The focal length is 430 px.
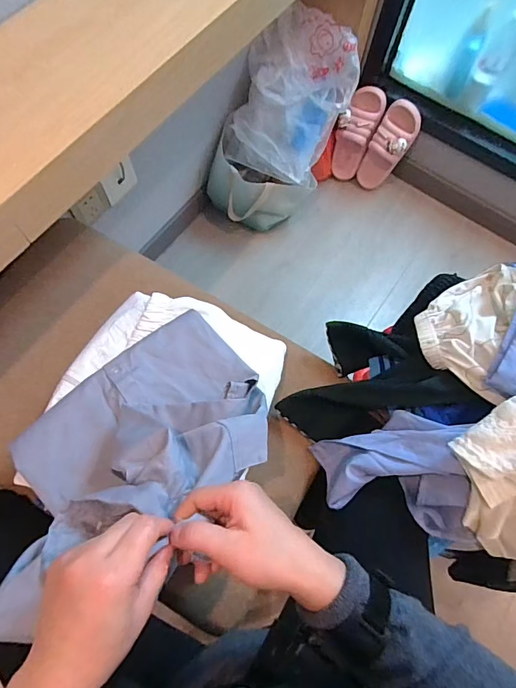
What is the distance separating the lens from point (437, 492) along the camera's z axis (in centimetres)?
51.6

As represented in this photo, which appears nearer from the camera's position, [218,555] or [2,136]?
[218,555]

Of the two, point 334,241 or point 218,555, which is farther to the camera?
point 334,241

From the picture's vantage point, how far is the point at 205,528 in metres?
0.313

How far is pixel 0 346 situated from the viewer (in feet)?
2.172

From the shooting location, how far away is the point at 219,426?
0.441 metres

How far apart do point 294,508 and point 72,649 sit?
0.387 m

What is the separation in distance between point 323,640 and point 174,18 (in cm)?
70.5

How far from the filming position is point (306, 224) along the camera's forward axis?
4.036 feet

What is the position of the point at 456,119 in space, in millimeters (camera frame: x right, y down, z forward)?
(516, -583, 1119)

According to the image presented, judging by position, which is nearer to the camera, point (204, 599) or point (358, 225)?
point (204, 599)

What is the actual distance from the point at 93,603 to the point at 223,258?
3.304 ft

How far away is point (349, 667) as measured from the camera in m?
0.318

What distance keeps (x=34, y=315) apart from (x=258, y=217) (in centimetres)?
68.4

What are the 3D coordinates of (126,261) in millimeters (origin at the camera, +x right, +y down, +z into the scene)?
(-218, -136, 714)

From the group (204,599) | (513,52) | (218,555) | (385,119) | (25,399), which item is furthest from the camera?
(385,119)

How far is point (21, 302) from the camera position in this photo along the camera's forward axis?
27.05 inches

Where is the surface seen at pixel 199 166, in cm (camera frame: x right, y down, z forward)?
(-14.7, -44.9, 109.0)

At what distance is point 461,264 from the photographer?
1216 mm

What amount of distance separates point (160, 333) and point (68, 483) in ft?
0.682

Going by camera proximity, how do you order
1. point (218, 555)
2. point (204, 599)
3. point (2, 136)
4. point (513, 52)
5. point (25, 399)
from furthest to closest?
point (513, 52), point (25, 399), point (204, 599), point (2, 136), point (218, 555)

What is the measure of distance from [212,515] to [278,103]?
93.1 centimetres

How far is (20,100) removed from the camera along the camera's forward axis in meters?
0.507
